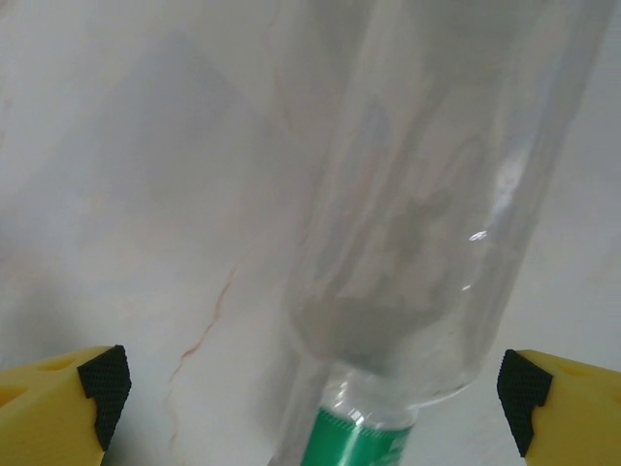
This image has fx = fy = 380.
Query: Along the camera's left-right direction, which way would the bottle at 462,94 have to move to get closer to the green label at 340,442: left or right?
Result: left
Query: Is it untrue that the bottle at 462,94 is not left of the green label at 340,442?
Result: no
